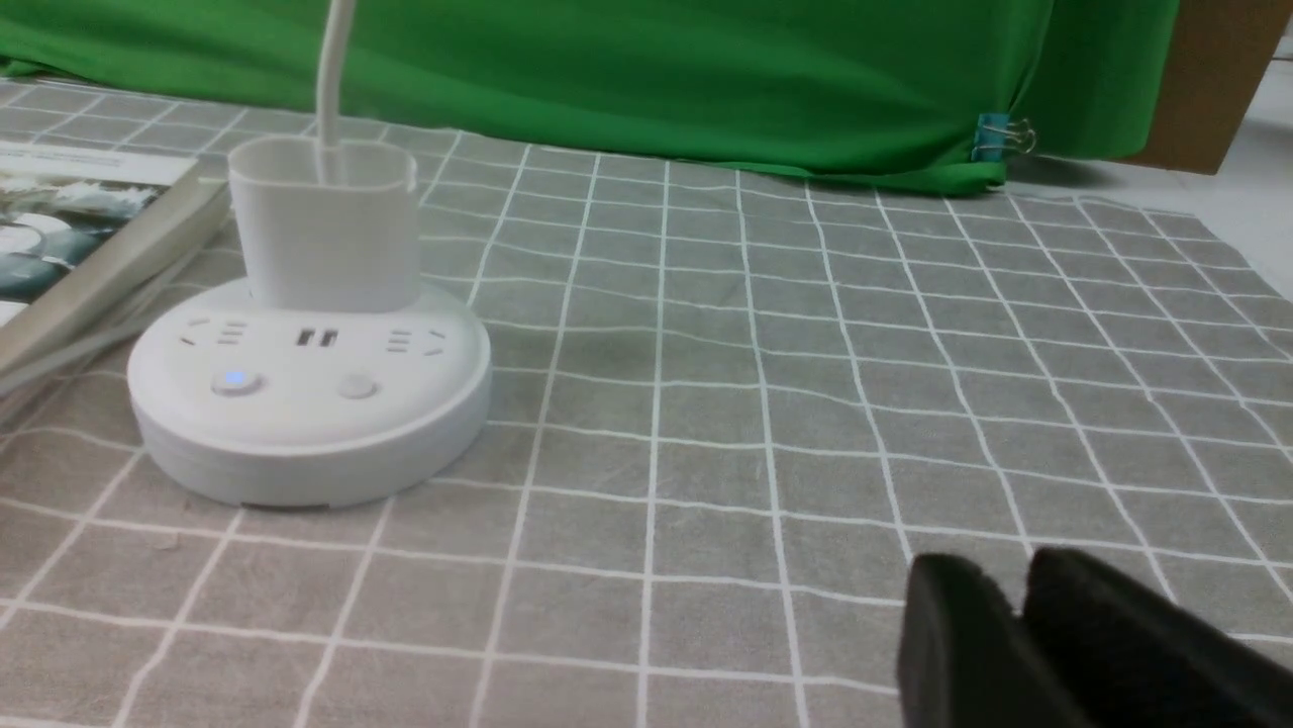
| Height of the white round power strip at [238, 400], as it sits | 0.035 m |
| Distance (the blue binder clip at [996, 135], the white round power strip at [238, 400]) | 0.524 m |
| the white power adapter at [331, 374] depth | 0.348 m |
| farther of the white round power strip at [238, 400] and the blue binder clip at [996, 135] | the blue binder clip |
